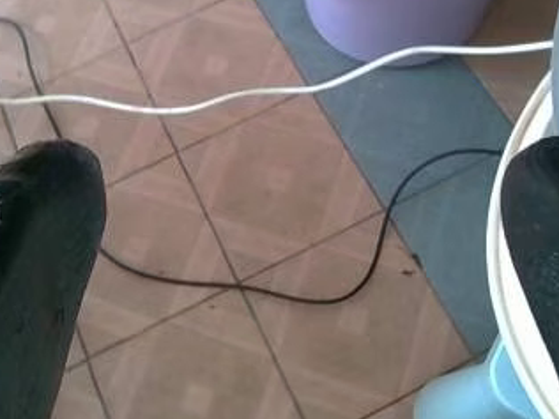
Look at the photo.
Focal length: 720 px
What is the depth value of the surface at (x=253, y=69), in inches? 37.0 inches.
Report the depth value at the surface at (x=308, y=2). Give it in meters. Around 0.902 meters.
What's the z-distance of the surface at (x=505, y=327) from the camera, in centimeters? It's about 30.9 centimeters away.
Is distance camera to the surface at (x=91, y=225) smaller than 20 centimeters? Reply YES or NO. YES
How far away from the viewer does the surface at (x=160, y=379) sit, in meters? About 0.828 meters from the camera.
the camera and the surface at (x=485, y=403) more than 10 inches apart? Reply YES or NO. YES
